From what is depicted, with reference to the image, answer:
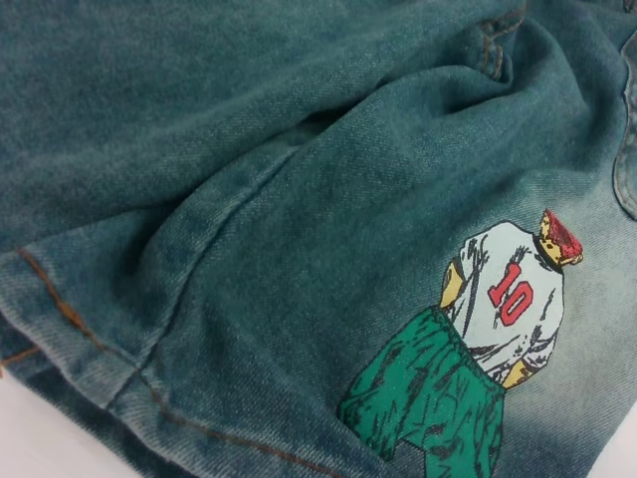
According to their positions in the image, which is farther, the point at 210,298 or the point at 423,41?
the point at 423,41

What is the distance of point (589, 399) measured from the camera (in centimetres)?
23.7

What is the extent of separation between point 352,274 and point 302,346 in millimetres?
31

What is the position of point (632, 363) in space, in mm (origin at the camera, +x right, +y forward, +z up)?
(133, 254, -51)

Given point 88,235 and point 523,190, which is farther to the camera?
point 523,190

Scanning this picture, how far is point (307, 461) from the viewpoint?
0.576 feet

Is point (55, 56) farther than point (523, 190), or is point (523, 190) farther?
point (523, 190)

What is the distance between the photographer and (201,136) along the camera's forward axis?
19.4cm

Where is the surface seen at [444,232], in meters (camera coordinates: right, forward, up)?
(0.049, 0.226, 0.003)

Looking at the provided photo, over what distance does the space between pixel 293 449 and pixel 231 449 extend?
0.018 m

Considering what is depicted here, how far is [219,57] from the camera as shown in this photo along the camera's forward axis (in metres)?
0.227

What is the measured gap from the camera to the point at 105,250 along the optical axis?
0.179 m

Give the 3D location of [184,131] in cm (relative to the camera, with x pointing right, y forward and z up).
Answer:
(-4.1, 19.4, 3.5)

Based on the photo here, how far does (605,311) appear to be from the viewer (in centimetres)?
25.7

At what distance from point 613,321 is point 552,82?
0.346 feet

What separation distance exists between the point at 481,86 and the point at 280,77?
3.67 inches

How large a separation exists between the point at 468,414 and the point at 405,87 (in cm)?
12.2

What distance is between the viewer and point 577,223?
0.261 m

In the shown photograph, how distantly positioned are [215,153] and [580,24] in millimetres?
209

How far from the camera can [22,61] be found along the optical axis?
0.639ft

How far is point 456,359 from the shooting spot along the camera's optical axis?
216 millimetres
